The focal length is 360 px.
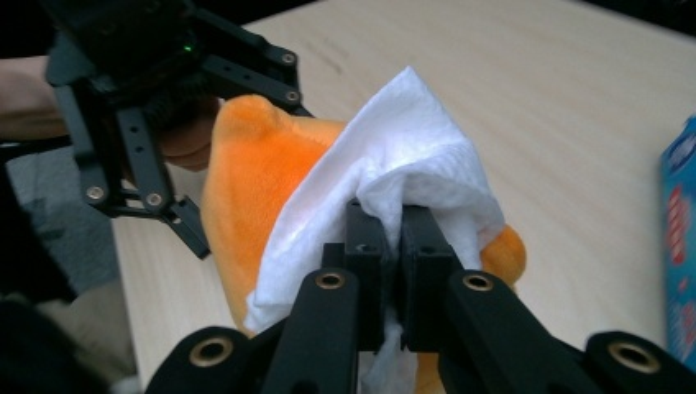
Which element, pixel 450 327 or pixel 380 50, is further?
pixel 380 50

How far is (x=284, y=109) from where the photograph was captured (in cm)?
17.5

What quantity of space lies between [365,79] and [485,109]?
0.430 ft

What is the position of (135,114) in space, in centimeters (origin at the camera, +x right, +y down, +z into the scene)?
(-9.5, -3.7, 16.0)

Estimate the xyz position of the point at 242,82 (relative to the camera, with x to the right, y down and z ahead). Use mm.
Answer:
(-51, -55, 171)

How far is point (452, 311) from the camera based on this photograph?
0.065 metres

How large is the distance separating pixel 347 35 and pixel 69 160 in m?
1.495

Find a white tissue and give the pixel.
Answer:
(394,163)

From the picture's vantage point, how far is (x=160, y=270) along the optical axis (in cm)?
25.5

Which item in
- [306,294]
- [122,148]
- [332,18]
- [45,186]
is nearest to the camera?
[306,294]

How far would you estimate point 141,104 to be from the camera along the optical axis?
0.542 feet

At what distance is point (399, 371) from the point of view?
0.079 m

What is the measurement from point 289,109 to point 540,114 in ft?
0.855

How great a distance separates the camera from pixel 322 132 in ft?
0.422

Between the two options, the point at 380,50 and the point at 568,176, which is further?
the point at 380,50

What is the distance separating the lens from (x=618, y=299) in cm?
21.2

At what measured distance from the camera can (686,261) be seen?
0.192 metres
